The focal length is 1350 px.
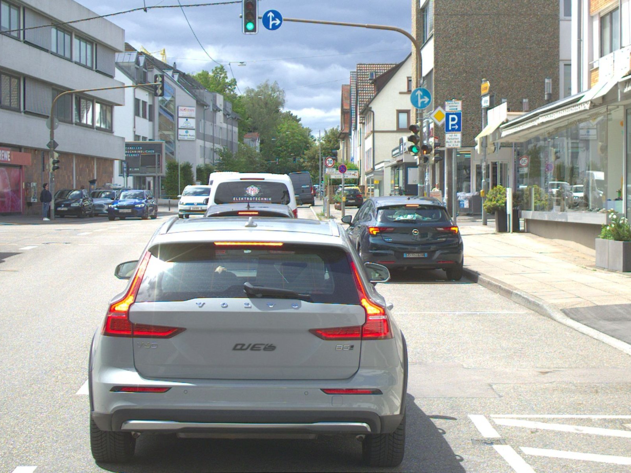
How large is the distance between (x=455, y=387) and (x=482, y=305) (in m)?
7.82

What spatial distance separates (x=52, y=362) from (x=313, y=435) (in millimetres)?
6228

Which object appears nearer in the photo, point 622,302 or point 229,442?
point 229,442

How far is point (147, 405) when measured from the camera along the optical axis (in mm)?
7167

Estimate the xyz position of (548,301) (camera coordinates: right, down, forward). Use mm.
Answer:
(3193, 880, 18538)

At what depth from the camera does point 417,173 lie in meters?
71.7

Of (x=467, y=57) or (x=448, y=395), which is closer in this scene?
(x=448, y=395)

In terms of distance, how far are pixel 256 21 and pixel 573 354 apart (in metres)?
24.9

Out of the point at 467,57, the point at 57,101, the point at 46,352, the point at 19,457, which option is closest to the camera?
the point at 19,457

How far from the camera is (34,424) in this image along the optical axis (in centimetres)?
953

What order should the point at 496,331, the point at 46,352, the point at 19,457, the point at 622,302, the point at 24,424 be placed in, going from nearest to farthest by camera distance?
the point at 19,457 < the point at 24,424 < the point at 46,352 < the point at 496,331 < the point at 622,302

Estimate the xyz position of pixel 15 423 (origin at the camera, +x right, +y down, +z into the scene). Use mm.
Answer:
(-2107, 1305, 9465)

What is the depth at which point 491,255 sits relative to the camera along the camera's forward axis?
93.7 feet

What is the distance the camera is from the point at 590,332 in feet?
52.0

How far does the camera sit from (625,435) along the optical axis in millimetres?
9448

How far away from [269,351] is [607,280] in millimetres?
14810

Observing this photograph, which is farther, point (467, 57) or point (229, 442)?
point (467, 57)

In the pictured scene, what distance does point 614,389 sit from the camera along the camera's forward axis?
1154 cm

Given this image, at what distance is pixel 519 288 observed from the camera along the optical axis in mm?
20546

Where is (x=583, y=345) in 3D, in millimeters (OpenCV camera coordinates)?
(2926, 1177, 14786)

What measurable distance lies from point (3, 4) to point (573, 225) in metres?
40.9

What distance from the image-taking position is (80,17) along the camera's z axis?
251 feet

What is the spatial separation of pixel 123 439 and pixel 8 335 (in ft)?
26.3
